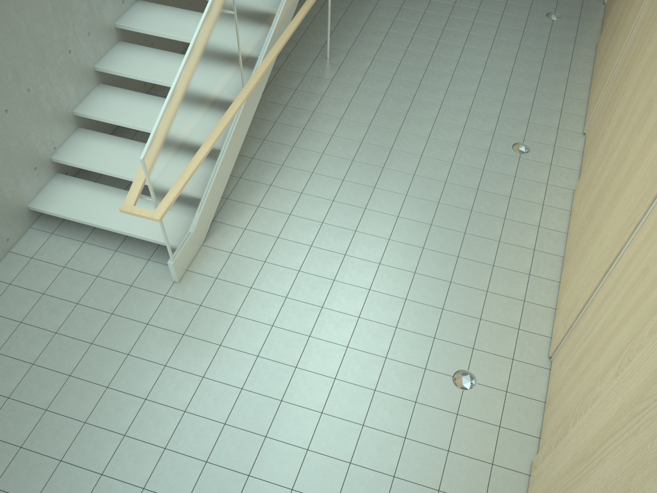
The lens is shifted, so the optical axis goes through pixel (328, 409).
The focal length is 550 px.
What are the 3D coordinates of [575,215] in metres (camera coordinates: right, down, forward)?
(2.27, -1.79, 5.01)

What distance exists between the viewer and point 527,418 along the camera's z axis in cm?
410

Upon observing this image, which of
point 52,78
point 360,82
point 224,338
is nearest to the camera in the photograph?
point 224,338

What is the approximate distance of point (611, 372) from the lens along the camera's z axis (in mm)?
2856

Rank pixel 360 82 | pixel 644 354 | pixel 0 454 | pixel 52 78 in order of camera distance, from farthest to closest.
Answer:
pixel 360 82 > pixel 52 78 > pixel 0 454 > pixel 644 354

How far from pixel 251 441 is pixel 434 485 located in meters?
1.34

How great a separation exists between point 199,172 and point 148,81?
139 cm

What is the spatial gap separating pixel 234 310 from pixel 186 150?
4.15 ft

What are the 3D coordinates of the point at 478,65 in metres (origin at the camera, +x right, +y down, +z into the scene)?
(1.79, -4.11, 6.50)

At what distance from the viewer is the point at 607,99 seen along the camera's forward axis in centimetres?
526

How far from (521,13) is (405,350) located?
19.0 feet

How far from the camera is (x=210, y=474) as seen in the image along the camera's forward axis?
3.82 m

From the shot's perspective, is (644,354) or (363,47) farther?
(363,47)

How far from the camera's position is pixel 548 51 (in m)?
6.69

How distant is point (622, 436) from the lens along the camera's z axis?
248 centimetres

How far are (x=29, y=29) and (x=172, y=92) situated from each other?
165 centimetres

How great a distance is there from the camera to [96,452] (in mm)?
3880

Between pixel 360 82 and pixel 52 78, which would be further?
pixel 360 82

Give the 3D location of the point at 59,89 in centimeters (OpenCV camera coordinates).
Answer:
(-239, -284, 484)

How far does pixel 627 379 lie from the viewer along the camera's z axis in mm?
2614

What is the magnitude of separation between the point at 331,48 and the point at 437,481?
5661mm

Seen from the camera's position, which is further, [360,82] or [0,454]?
[360,82]

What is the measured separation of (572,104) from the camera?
6145 mm
